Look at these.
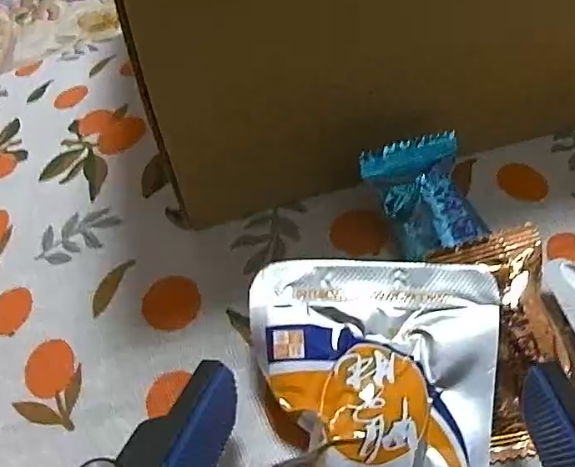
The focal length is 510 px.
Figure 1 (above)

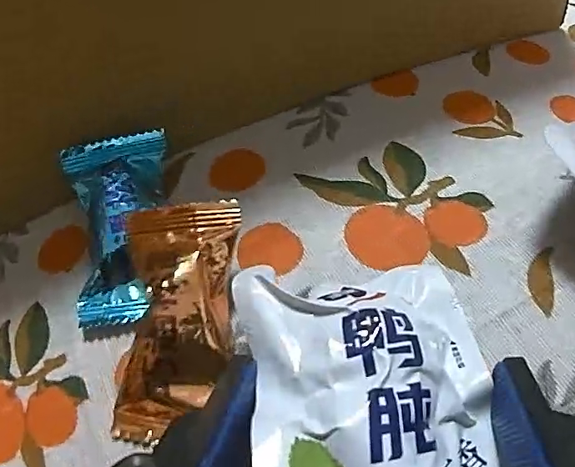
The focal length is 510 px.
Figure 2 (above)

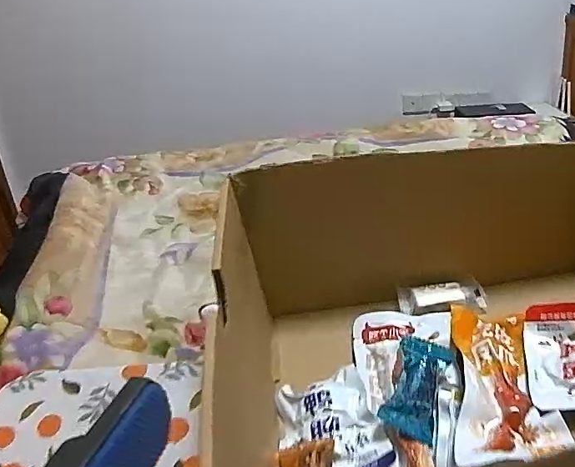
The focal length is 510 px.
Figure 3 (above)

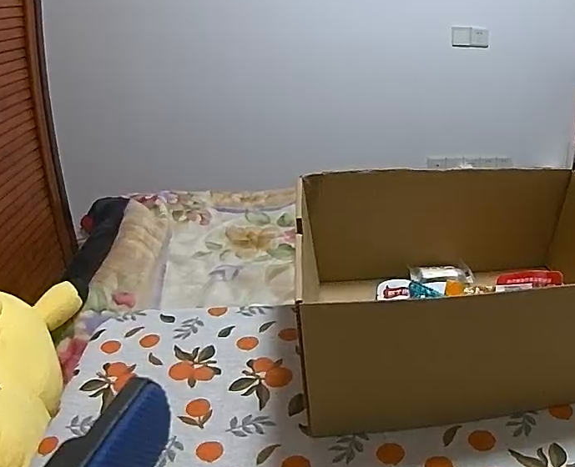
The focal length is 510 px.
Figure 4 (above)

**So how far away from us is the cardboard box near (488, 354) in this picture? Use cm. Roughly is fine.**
That's 32 cm.

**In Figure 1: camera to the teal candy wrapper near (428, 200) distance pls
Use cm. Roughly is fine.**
16 cm from the camera.

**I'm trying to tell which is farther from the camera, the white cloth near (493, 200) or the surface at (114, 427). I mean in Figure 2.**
It would be the white cloth near (493, 200).

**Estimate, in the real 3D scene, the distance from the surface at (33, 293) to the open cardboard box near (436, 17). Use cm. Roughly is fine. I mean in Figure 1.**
Around 17 cm, point to point.

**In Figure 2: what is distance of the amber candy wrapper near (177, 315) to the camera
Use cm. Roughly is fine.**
It's 13 cm away.

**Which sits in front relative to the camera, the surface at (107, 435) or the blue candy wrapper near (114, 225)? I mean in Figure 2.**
It looks like the surface at (107, 435) is nearer.

